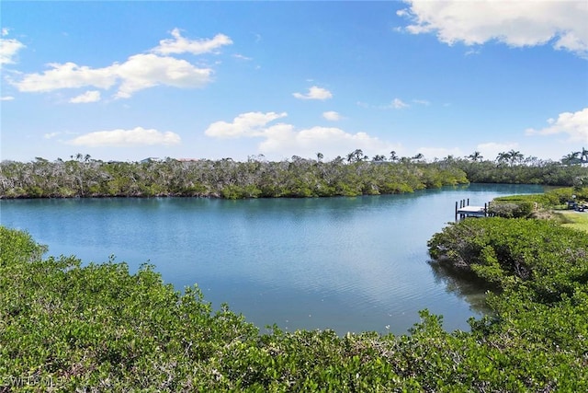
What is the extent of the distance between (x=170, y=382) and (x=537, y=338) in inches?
268

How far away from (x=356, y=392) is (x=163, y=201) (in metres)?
52.8

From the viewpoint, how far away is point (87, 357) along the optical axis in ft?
22.0

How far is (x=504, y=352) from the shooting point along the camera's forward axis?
23.1ft

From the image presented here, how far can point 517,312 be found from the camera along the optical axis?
10.4 m

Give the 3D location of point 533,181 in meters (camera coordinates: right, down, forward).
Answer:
(45.13, -2.77, 77.50)

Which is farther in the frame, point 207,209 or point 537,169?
point 537,169

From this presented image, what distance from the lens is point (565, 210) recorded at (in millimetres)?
34500

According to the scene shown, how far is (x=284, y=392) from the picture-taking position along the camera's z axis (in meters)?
5.33

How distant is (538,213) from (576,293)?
67.5 feet

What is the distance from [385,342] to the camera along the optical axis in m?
7.26

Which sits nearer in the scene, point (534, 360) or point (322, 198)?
point (534, 360)

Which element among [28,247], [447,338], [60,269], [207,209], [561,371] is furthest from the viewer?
[207,209]

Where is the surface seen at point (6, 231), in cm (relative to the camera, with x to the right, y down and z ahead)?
(-1394, 170, 1995)

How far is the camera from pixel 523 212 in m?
29.4

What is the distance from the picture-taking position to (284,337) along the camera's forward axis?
26.9 feet

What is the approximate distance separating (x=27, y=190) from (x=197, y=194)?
888 inches

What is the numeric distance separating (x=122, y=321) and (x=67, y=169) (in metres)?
60.4

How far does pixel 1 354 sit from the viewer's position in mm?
6449

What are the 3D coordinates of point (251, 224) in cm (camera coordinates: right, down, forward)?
(-361, 233, 3469)

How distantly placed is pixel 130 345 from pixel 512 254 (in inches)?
600

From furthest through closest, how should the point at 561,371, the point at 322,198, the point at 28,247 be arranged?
1. the point at 322,198
2. the point at 28,247
3. the point at 561,371

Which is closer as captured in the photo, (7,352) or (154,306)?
(7,352)
